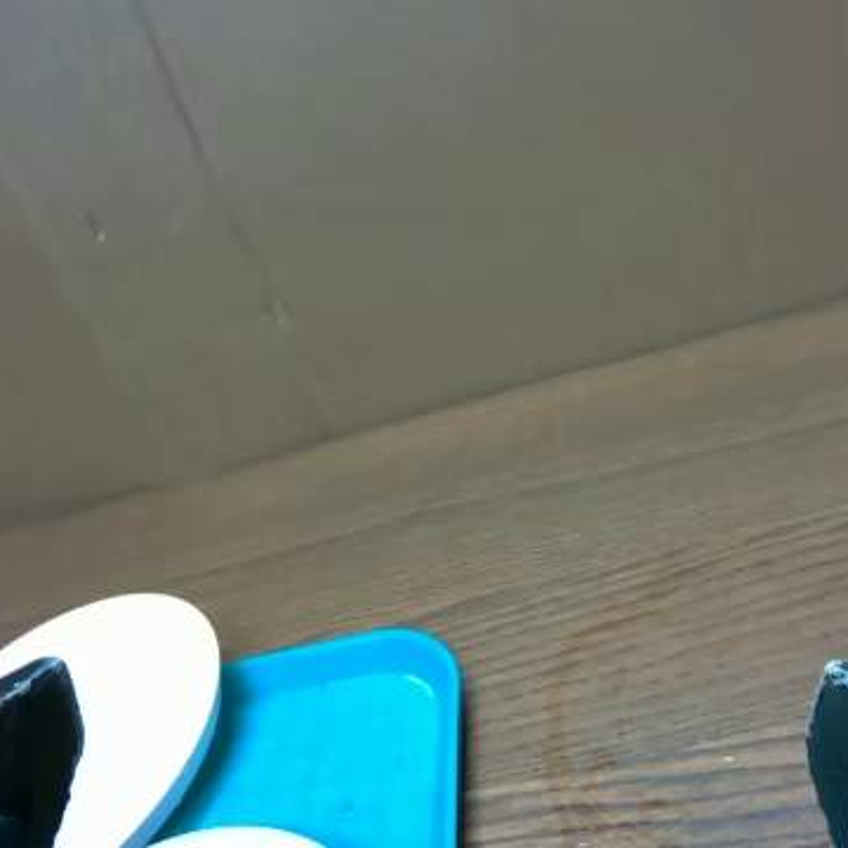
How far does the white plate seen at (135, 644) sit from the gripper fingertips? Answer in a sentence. The fingertips are 0.378m from the white plate seen at (135, 644).
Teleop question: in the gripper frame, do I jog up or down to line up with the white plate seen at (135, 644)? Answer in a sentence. To aim directly at the white plate seen at (135, 644), the end effector must shift, in its own frame, down.
